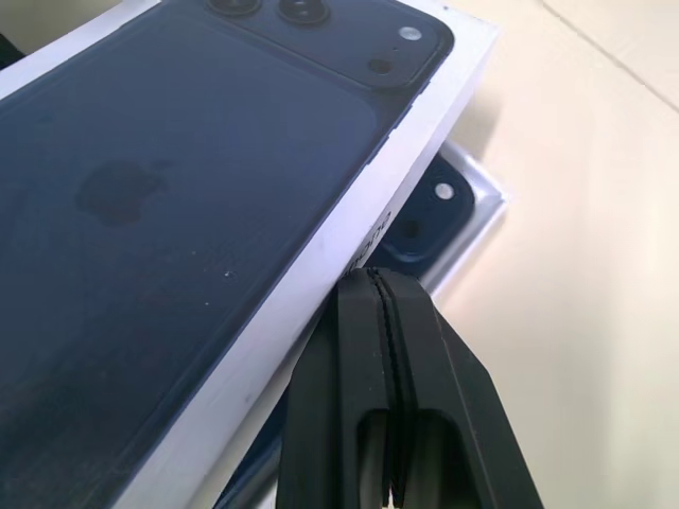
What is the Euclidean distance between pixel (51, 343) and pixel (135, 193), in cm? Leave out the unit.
3.4
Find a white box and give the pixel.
(490, 195)
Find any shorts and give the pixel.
no shorts visible
